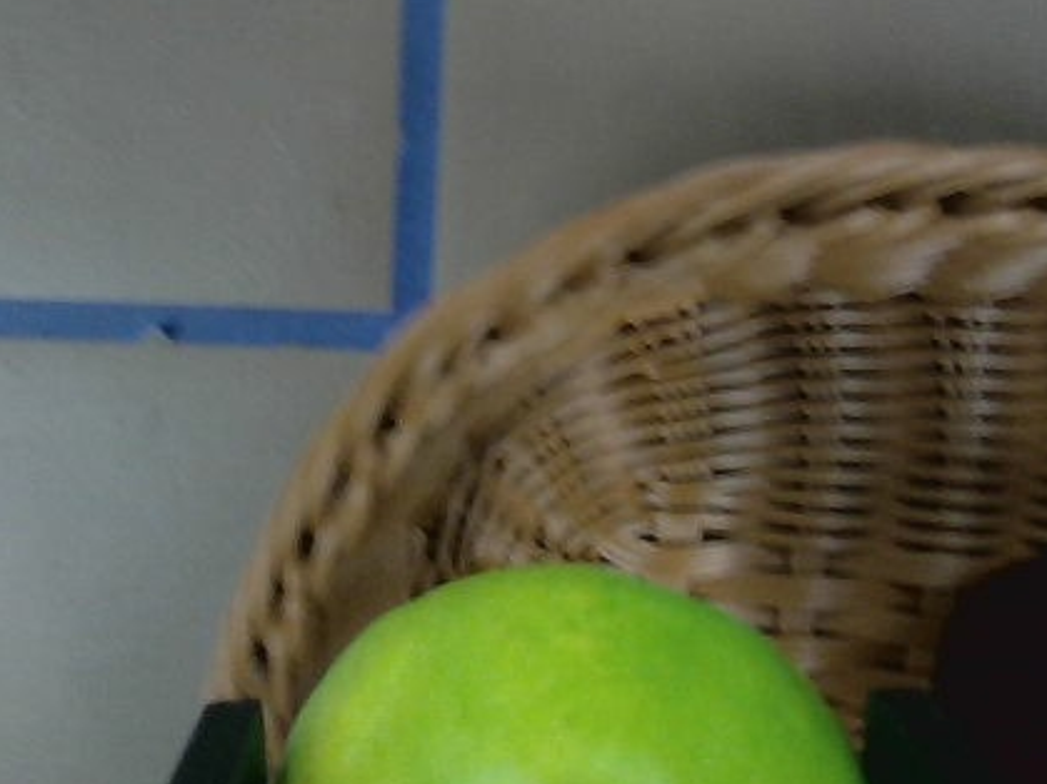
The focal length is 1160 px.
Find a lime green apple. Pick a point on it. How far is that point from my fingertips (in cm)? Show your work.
Where the fingertips would meet: at (560, 737), depth ~ 16.0 cm
Lime green apple: at (555, 742), depth ~ 15.0 cm
Ahead = object depth - fingertip depth = 15.0 - 16.0 = -1.0 cm
Right of the fingertips ~ -0.1 cm
Down from the fingertips ~ -0.3 cm
Total distance = sqrt(ahead**2 + right**2 + down**2) = sqrt((-1.0)**2 + (-0.1)**2 + (-0.3)**2) = 1.0 cm
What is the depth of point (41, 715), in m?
0.300
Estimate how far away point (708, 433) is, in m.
0.268
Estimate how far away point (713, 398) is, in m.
0.266
